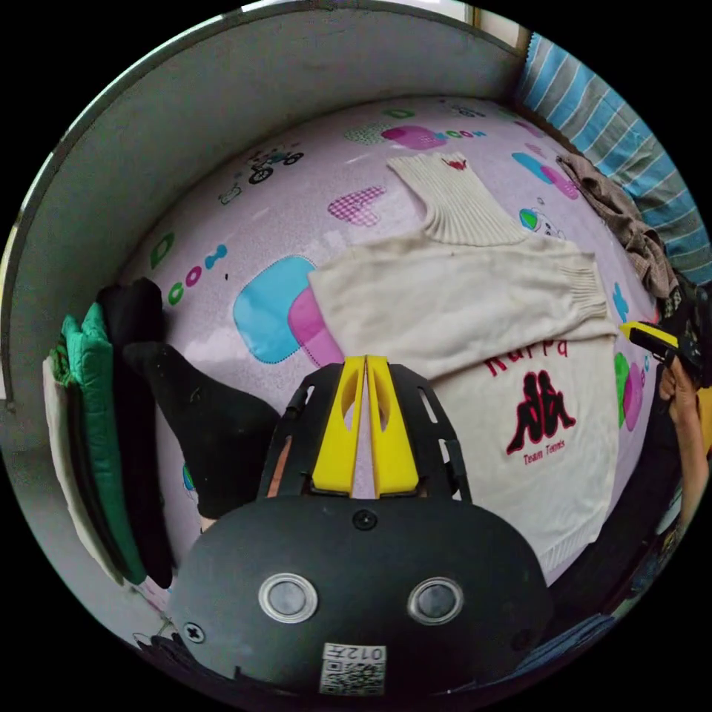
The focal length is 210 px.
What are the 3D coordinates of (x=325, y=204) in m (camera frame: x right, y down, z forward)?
(-0.042, -0.193, 0.212)

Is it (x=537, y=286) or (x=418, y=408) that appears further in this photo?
(x=537, y=286)

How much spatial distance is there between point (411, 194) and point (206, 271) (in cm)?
28.0

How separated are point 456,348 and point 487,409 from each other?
0.217ft

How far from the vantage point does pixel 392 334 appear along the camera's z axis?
0.605 feet

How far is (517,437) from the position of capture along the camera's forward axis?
0.541 feet

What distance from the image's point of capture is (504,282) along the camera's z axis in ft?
0.60

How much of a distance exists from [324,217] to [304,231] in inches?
1.17

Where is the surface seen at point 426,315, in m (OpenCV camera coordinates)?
(0.062, -0.042, 0.185)

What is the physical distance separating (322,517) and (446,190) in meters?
0.32

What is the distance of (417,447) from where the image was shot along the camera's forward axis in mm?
72

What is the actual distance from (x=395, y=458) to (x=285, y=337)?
0.16 metres

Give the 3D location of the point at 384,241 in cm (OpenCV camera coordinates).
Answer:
(2.6, -12.6, 19.7)

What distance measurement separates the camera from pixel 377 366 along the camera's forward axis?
0.12 m

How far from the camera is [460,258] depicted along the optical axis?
0.613ft

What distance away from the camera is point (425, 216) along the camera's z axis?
200mm

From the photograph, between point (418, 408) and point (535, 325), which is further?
point (535, 325)

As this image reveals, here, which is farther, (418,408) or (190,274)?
(190,274)

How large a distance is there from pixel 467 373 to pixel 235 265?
0.28 meters

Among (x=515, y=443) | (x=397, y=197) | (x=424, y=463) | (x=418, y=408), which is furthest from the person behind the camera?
(x=397, y=197)

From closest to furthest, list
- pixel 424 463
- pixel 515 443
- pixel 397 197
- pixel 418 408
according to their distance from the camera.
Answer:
pixel 424 463
pixel 418 408
pixel 515 443
pixel 397 197

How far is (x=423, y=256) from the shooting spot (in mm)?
190

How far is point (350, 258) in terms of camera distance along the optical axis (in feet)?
0.66
